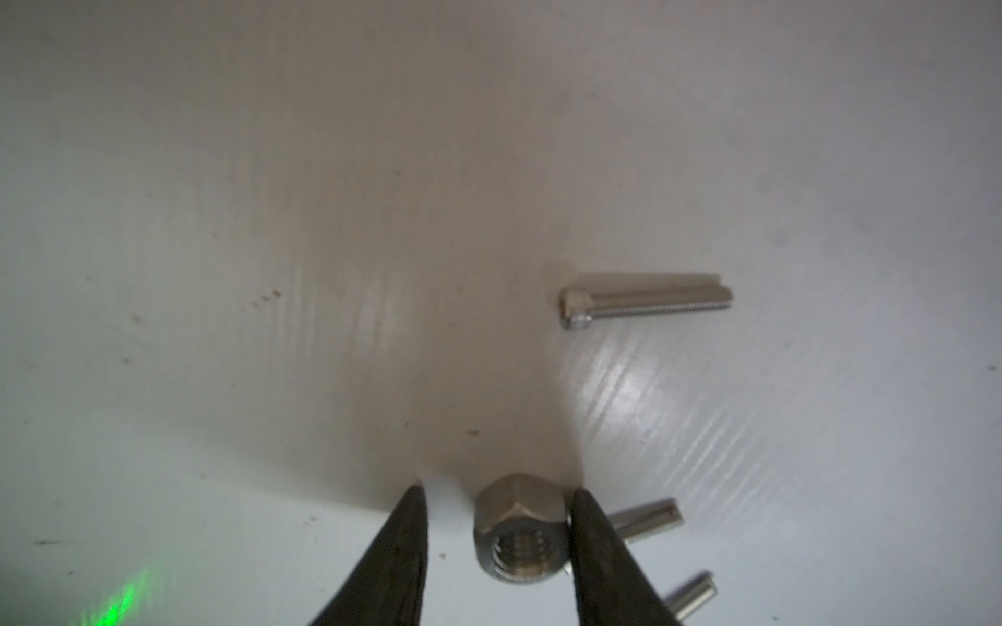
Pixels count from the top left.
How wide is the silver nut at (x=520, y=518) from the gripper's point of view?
The breadth of the silver nut at (x=520, y=518) is about 2.3 cm.
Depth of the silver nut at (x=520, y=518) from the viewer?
The scene depth at the silver nut at (x=520, y=518) is 8.4 cm.
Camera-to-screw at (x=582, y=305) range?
The screw at (x=582, y=305) has a depth from the camera of 7.2 cm.
